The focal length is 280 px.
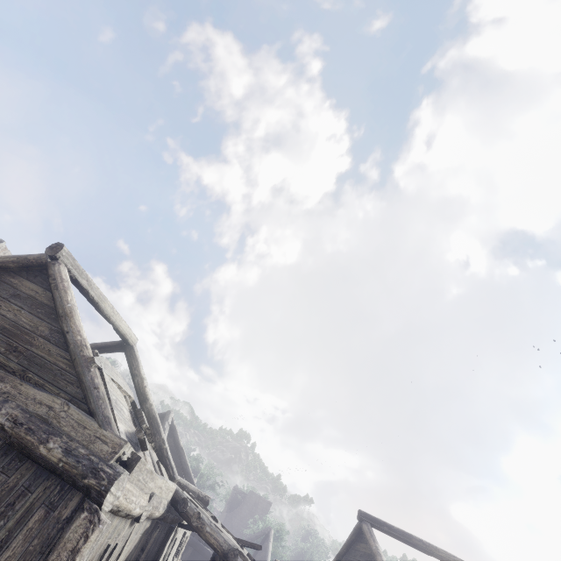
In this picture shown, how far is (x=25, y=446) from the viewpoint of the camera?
459 centimetres

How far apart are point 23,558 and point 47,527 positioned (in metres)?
0.35

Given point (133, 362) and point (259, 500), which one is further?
point (259, 500)

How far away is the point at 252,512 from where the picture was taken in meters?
44.0

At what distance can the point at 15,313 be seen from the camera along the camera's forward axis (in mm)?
6285

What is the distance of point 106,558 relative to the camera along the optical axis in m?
5.41

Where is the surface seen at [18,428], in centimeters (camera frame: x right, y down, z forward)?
(-440, 248, 472)

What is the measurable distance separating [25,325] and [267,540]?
32432mm

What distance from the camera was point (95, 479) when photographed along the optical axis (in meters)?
4.45

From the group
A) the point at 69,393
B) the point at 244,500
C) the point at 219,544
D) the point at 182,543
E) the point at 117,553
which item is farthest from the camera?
the point at 244,500

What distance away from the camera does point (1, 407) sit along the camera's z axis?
4902 millimetres

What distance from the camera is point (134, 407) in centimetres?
757

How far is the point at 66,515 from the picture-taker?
417cm

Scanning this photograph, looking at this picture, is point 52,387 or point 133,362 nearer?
point 52,387

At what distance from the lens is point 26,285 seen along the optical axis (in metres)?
6.74

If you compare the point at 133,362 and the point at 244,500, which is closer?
the point at 133,362

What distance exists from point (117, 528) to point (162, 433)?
12.6 ft

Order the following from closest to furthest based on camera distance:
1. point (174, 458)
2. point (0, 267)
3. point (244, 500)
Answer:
point (0, 267) < point (174, 458) < point (244, 500)

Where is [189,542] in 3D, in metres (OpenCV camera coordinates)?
(-7.10, 20.48, 21.95)

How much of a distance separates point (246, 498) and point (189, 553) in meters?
27.1

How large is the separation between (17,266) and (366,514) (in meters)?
16.4

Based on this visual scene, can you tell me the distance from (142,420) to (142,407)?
118 inches

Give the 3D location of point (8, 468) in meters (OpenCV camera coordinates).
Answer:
(-4.31, 2.98, 4.45)
